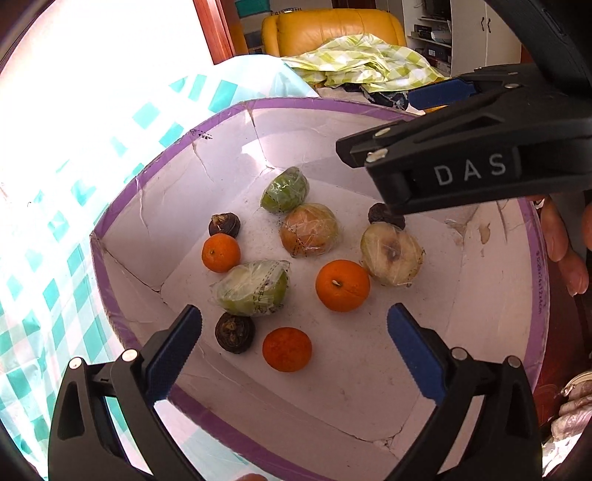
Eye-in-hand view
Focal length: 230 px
Query: From this vantage point, how far off is the surface at (160, 144) in meters?
Result: 0.383
Query: Tell me whether the surface at (231, 207) is closer to the camera than the surface at (168, 319).
Result: no
Query: Depth of the surface at (208, 404) from the viewer in meters?
Result: 0.081
Query: Please report the distance between the lens and the surface at (342, 73). Give it in meters.
Result: 0.781
Query: depth from camera for the surface at (318, 185)
Give it in meters.
Result: 0.291
Query: What's the camera depth reading for the surface at (234, 369) in meters?
Result: 0.169
Query: Tell me the distance between the surface at (168, 319) and the surface at (318, 185). Give it in meters.
Result: 0.235
